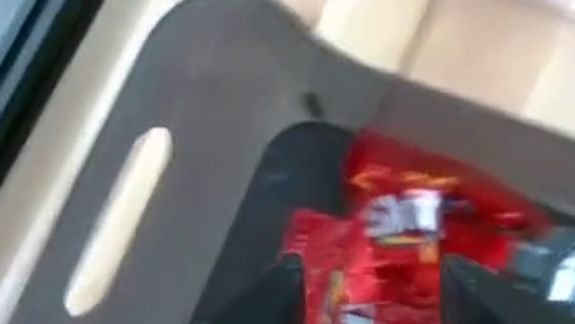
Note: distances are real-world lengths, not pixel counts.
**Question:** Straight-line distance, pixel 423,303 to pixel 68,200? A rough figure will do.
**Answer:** Straight line: 15 cm.

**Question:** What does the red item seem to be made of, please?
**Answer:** It seems to be made of thin, shiny plastic or foil wrapping.

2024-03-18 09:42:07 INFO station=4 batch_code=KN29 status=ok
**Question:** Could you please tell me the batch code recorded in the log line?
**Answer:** KN29

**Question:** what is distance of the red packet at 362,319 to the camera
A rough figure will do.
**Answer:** I'd estimate 17 cm.

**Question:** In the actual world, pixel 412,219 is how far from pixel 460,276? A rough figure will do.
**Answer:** About 8 cm apart.

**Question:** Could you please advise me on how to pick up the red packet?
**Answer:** Grip it gently, without crushing it.

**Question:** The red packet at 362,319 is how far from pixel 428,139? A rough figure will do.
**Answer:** Around 7 cm, point to point.

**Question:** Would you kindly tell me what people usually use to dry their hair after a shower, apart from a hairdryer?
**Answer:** A towel

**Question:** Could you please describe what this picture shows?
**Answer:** It is a blurry close-up of a shiny, crinkled red packet on a dark grey board or tray with a slot in it, resting on a pale wood-coloured surface.

